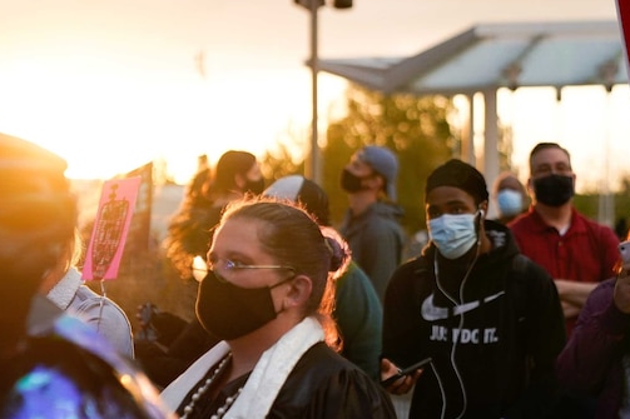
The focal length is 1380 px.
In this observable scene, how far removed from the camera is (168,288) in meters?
9.57

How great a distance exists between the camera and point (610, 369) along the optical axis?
17.4 feet

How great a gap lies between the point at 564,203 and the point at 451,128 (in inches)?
1871

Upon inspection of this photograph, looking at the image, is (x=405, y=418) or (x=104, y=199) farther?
(x=405, y=418)

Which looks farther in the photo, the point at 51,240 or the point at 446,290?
the point at 446,290

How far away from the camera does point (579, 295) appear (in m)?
7.54

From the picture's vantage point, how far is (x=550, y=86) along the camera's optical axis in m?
15.9

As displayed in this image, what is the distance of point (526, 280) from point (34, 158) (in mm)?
4465

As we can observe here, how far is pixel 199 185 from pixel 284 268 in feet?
10.7

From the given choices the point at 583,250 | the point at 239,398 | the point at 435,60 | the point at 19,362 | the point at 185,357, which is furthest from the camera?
the point at 435,60

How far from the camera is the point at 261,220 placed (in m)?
3.96

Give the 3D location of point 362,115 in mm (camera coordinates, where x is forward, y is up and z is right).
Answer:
(54119, 3669, 1866)

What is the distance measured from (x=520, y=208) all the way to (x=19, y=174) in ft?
31.4

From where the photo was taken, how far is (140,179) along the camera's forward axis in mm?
6156

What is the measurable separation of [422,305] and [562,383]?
796 millimetres

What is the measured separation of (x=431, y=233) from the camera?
5.95m

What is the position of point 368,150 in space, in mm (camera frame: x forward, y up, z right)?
(8596, 366, 335)

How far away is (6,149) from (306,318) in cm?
234

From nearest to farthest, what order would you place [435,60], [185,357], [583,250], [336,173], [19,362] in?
[19,362] → [185,357] → [583,250] → [435,60] → [336,173]

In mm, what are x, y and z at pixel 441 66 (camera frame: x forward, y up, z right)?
(14982, 1547, 1372)

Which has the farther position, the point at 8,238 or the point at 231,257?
the point at 231,257

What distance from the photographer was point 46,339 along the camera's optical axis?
1558mm

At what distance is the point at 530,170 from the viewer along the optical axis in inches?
317
